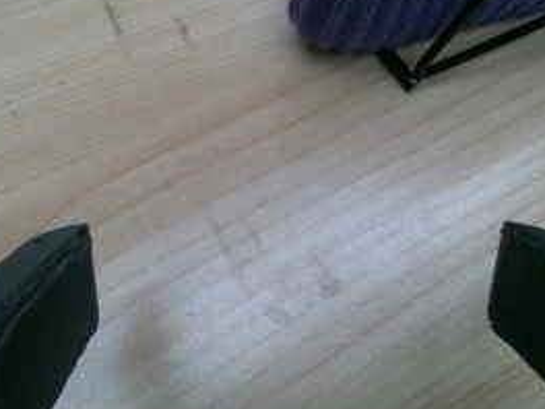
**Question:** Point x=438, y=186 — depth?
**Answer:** 13.7 cm

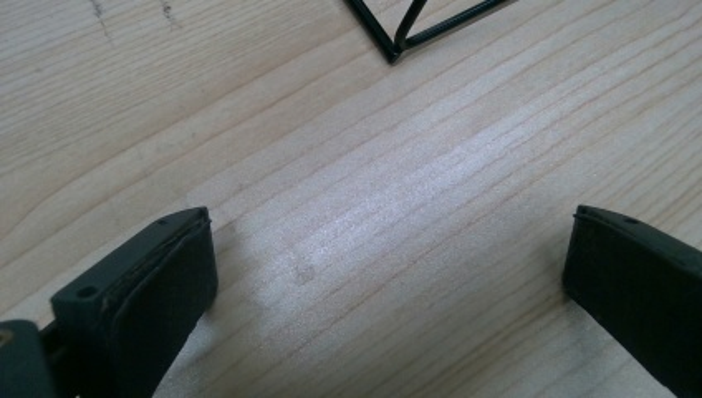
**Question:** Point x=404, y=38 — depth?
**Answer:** 11.0 cm

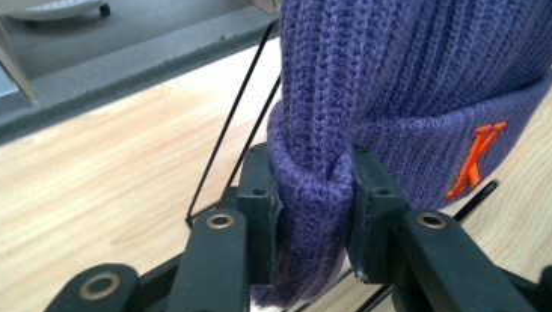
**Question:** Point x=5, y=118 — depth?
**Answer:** 114.7 cm

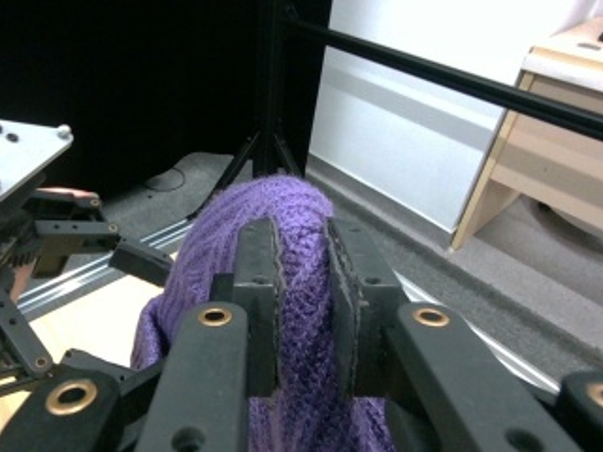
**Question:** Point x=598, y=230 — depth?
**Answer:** 159.3 cm

